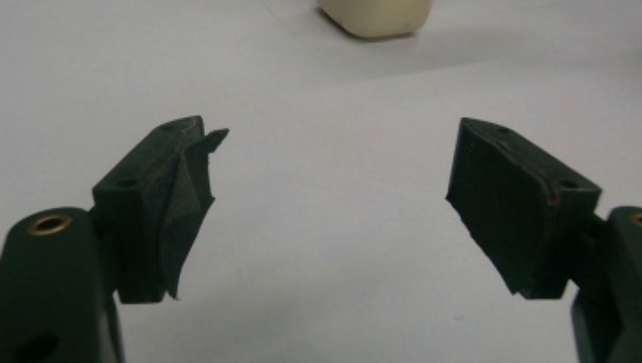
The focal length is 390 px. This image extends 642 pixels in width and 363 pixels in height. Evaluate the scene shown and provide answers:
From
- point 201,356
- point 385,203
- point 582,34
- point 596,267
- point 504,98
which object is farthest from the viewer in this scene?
point 582,34

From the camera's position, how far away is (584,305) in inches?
2.90

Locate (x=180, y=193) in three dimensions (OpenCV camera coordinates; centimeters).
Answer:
(-3.3, 0.3, 9.0)

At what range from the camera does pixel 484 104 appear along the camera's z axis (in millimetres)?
277

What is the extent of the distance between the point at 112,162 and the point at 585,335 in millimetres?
189

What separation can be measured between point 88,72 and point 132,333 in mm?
172

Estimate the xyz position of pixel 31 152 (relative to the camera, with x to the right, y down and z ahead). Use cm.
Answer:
(-13.9, -1.4, 17.9)

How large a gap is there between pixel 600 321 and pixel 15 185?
20.8 cm

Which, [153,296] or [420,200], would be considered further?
[420,200]

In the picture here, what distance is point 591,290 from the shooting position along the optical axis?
7.2cm

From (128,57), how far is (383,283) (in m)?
0.212

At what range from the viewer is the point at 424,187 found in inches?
8.15

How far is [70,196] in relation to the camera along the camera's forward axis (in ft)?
0.545

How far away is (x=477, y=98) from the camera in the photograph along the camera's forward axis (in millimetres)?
280

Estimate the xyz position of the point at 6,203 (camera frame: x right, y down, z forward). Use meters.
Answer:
(-0.133, 0.009, 0.159)

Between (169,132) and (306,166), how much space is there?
112 mm

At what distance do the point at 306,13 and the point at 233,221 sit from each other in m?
0.234

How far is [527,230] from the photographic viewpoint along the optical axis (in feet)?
0.269

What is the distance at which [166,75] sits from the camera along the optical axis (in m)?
0.239

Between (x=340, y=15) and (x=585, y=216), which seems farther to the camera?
(x=340, y=15)

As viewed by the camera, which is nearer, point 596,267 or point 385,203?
point 596,267

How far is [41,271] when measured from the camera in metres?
0.060

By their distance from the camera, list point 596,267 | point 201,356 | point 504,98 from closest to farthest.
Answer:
point 596,267
point 201,356
point 504,98
